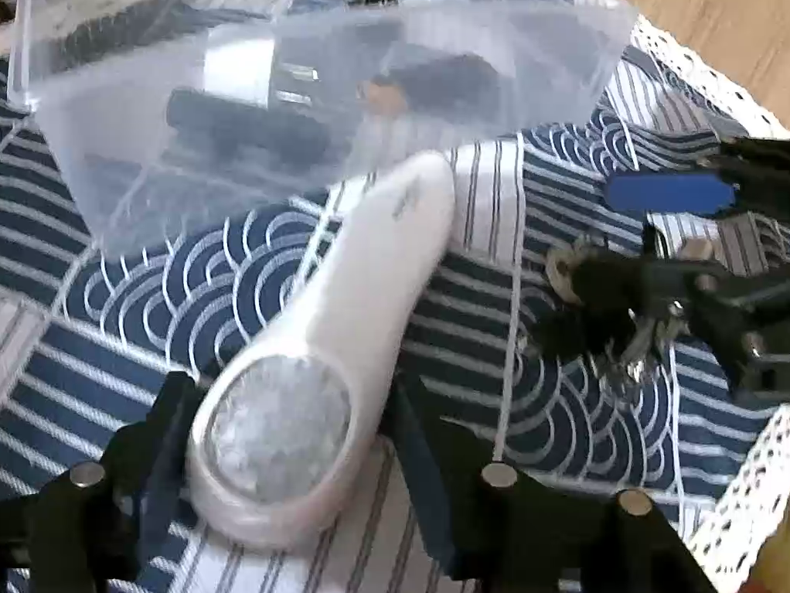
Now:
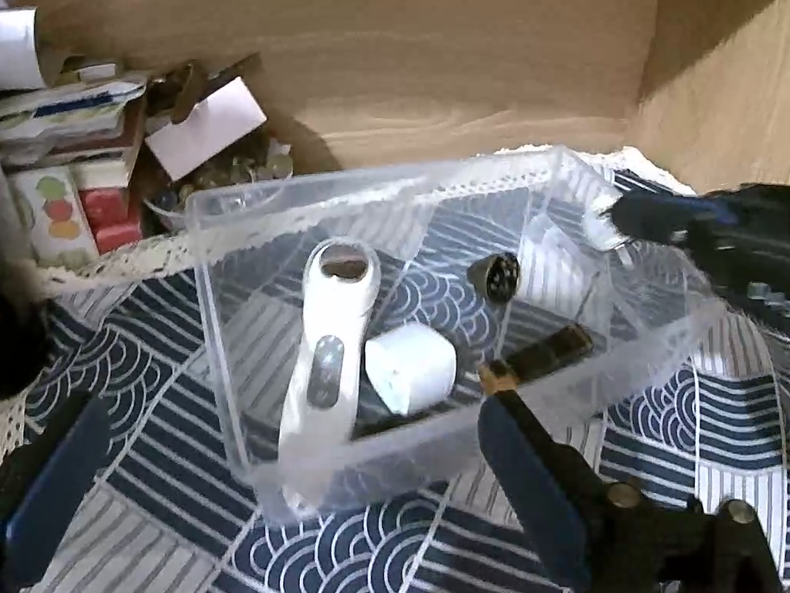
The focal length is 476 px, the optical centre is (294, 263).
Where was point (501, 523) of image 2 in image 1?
hidden
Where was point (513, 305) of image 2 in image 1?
[398, 46]
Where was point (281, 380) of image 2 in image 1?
[129, 118]
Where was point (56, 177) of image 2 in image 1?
out of view
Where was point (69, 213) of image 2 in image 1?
out of view
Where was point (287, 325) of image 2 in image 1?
hidden
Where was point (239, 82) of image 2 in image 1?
out of view
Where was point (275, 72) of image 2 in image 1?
out of view
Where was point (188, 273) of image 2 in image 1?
hidden
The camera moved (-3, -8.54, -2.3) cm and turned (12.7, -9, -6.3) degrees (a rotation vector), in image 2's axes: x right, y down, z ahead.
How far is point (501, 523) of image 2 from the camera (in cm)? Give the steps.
In image 1: hidden, so can't triangulate
Depth by eye ~ 17.6 cm
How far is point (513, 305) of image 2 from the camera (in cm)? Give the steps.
In image 1: (398, 46)
Lens distortion: too large to triangulate
Depth by eye ~ 27.6 cm
